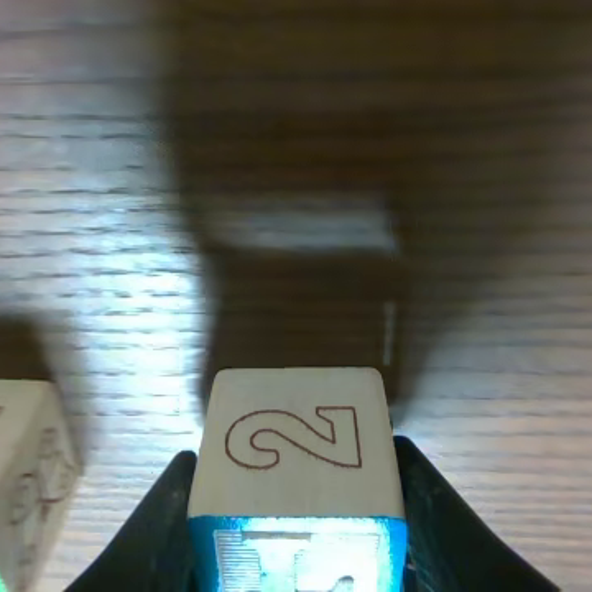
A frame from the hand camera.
distance from camera to the wooden cube at (296, 510)?
A: 4 cm
B: 29 cm
C: 7 cm
D: 14 cm
C
